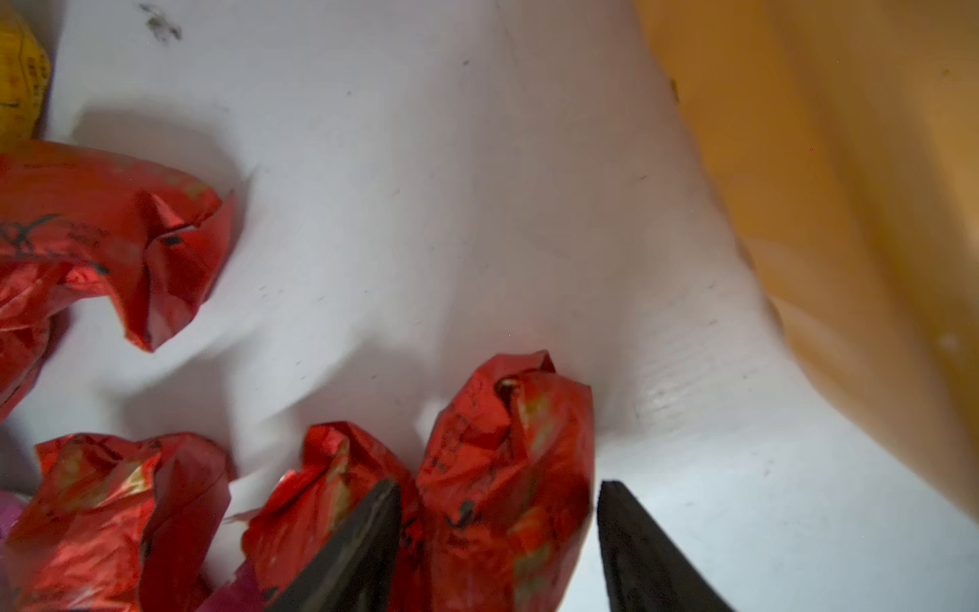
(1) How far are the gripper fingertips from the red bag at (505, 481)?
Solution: Around 2.0cm to the red bag at (505, 481).
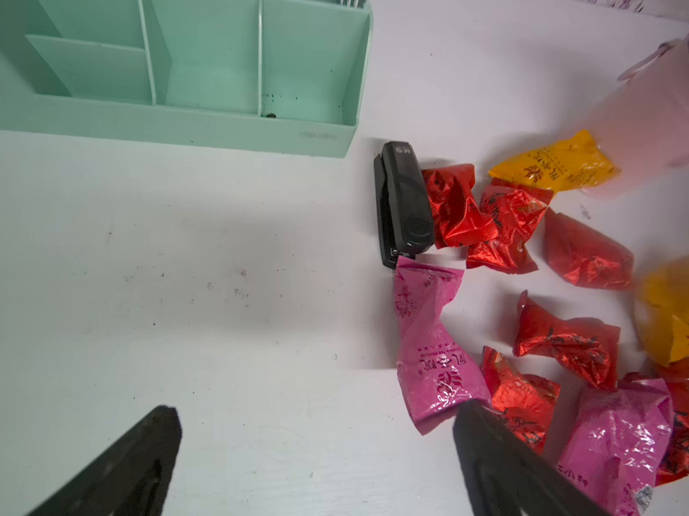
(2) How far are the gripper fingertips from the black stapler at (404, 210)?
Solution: Around 17.3cm to the black stapler at (404, 210).
